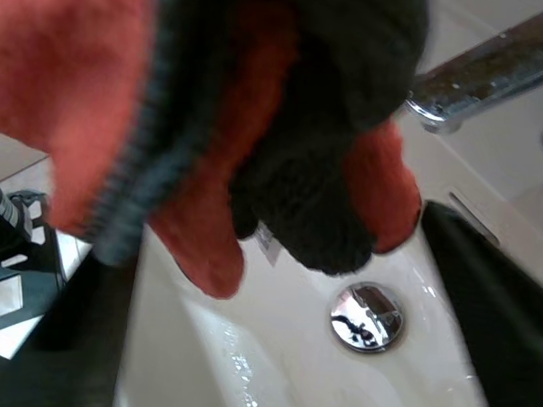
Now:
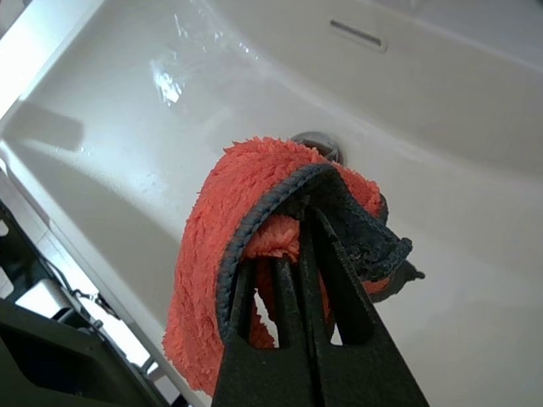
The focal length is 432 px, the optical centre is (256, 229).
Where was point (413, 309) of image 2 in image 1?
out of view
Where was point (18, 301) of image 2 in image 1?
[20, 324]
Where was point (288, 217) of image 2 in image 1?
moved
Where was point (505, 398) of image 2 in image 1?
out of view
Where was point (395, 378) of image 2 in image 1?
on the gripper
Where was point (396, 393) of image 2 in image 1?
on the gripper
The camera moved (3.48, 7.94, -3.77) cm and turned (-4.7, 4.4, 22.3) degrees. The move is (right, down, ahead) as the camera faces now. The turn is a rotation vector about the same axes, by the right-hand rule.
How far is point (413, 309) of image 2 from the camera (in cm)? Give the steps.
In image 1: out of view, so can't triangulate
Estimated depth ≈ 36.7 cm
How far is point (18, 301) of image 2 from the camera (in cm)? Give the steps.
In image 1: (20, 324)
Lens distortion: small
Without the rotation = (20, 324) rotated by (4.7, -4.4, -22.3) degrees = (31, 381)
Parallax in y = 381 − 301 = 80 px
Pixels from centre = 381 − 229 = 152 px
Depth = (focal length × move down − pixels from centre × move ahead) ÷ parallax = (432 × 7.94 − 152 × (-3.77)) ÷ 80 = (3430.08 − (-573.04)) ÷ 80 = 4003.12 ÷ 80 = 50.0 cm
